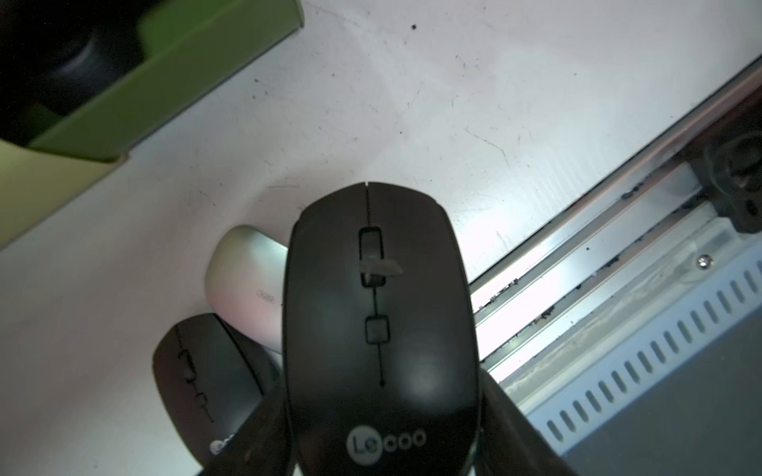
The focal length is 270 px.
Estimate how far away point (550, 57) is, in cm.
16.9
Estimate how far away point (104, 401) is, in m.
0.174
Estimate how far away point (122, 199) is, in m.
0.165
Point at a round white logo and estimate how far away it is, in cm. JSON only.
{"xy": [363, 440], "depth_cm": 6.7}
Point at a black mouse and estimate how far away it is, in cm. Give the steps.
Location: (382, 356)
Endpoints: (283, 330), (474, 328)
Span in the image = √((474 − 283)² + (330 − 328)²) = 191 px
Real span ≈ 5.3 cm
Depth = focal length × real span ÷ span in the image = 270 × 5.3 ÷ 191 = 7.5 cm
